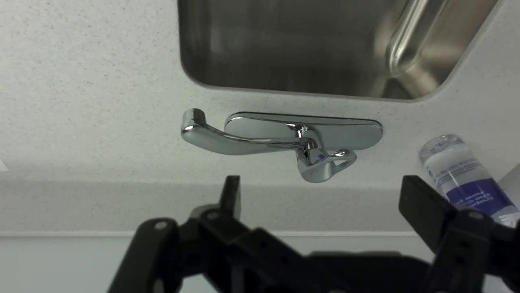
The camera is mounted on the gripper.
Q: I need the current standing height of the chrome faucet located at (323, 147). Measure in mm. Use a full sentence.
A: The chrome faucet located at (323, 147) rises 148 millimetres from the countertop.
